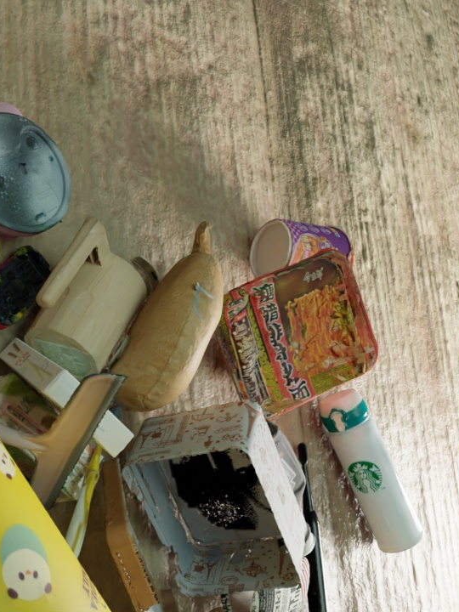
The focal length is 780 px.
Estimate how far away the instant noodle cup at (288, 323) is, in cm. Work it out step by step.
Edge pixels: (226, 362), (365, 306)
Actual span parallel to the image plane: about 17.9 cm
Span in pixels = sqrt((365 - 226)^2 + (362 - 306)^2) = 150 px
Depth = focal length * actual span / span in pixels = 780 * 17.9 / 150 = 93.1 cm
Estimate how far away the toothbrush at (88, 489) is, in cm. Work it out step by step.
Edge pixels: (114, 402), (71, 549)
Actual span parallel to the image plane: about 13.5 cm
Span in pixels = sqrt((114 - 71)^2 + (549 - 402)^2) = 153 px
Depth = focal length * actual span / span in pixels = 780 * 13.5 / 153 = 68.8 cm
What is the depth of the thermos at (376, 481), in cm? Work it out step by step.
Edge pixels: (334, 393), (404, 551)
Actual span parallel to the image plane: about 23.1 cm
Span in pixels = sqrt((404 - 334)^2 + (551 - 393)^2) = 173 px
Depth = focal length * actual span / span in pixels = 780 * 23.1 / 173 = 104.2 cm
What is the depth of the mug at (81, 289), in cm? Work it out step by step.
Edge pixels: (104, 227), (26, 343)
Actual span parallel to the image plane: about 13.3 cm
Span in pixels = sqrt((104 - 26)^2 + (343 - 227)^2) = 140 px
Depth = focal length * actual span / span in pixels = 780 * 13.3 / 140 = 74.1 cm
